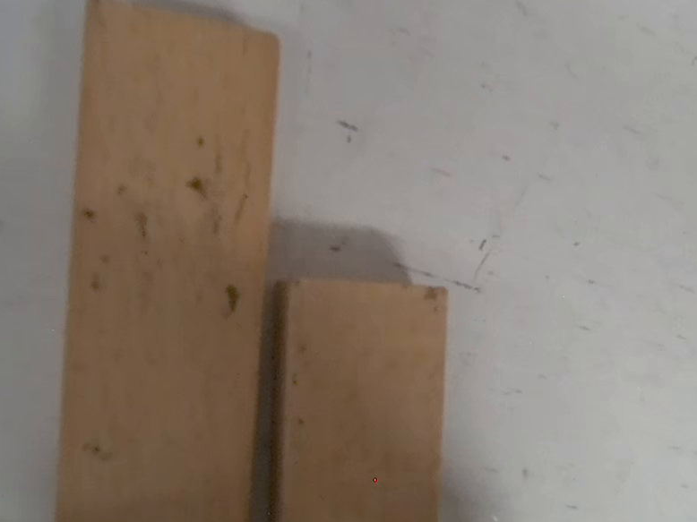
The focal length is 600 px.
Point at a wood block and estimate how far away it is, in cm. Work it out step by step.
Pixel: (179, 76)
Endpoints: (68, 306), (262, 317)
Apparent size = sqrt((262 - 68)**2 + (317 - 306)**2) = 194 px
Actual size ~ 2.4 cm
Depth = focal length * actual size / apparent size = 600 * 2.4 / 194 = 7.4 cm
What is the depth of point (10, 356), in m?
0.086
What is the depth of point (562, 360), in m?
0.114
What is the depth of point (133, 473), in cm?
7.9
